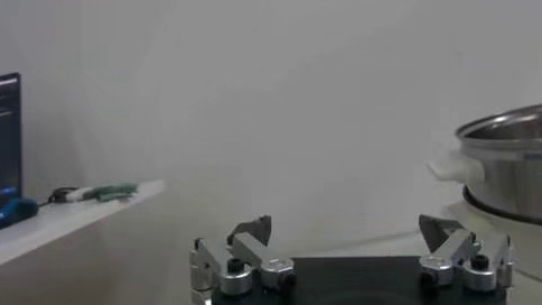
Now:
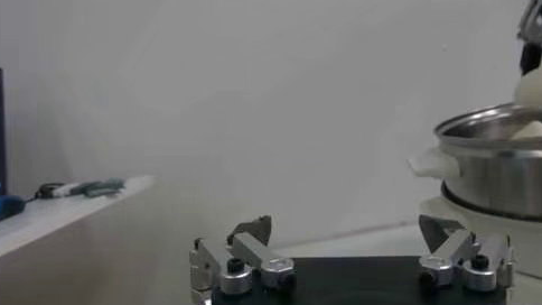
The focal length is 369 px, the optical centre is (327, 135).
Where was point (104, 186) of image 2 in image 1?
[117, 190]
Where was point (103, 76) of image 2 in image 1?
[117, 80]
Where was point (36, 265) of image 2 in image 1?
[50, 268]
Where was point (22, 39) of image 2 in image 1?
[39, 44]
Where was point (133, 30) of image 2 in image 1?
[147, 34]
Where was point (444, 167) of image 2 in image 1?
[467, 171]
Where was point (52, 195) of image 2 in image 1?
[65, 199]
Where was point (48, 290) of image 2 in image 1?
[62, 294]
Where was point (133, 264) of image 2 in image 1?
[145, 268]
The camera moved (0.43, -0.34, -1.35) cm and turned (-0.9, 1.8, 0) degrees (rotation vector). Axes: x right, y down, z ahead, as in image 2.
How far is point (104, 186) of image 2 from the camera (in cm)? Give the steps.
Match in image 1: (117, 190)
Lens distortion: small
Without the rotation = (117, 190) rotated by (0.9, -1.8, 0) degrees = (102, 185)
Shift in x = 102 - 104 = -2 px, too small to triangulate
Depth ≈ 55.8 cm
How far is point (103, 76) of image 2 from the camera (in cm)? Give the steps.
Match in image 1: (117, 80)
Lens distortion: small
Without the rotation = (117, 80) rotated by (0.9, -1.8, 0) degrees = (101, 73)
Shift in y = 73 - 76 = -3 px, too small to triangulate
Depth ≈ 75.6 cm
